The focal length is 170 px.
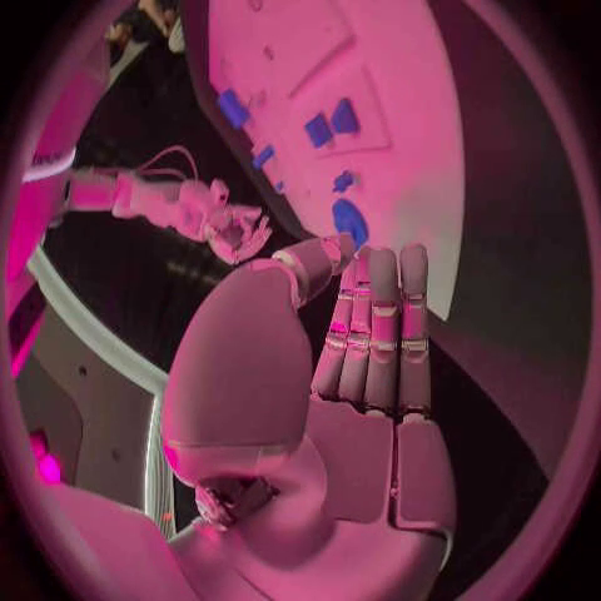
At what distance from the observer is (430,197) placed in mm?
97

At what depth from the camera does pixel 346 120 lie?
0.10 metres

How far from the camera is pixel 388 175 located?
119mm

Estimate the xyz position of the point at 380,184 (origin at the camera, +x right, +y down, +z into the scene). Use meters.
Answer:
(0.073, -0.088, 0.135)

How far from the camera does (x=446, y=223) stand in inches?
3.83

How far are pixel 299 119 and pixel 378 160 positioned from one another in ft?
0.34

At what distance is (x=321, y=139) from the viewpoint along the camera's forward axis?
0.418 feet

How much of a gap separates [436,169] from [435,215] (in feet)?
0.11

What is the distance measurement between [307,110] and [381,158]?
3.47 inches

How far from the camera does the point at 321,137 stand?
126mm

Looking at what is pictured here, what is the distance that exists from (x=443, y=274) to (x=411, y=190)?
74 mm

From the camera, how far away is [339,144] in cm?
13.1

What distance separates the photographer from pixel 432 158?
0.07 m

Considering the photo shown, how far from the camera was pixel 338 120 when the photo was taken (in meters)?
0.10

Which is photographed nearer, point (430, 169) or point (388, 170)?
point (430, 169)

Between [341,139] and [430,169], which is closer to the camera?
[430,169]

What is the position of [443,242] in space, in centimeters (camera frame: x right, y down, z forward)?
(12.0, -4.0, 11.0)

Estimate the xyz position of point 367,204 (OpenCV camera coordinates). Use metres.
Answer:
(0.074, -0.087, 0.171)

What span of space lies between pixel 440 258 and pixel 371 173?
3.59 inches

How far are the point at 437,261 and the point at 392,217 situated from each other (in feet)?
0.19
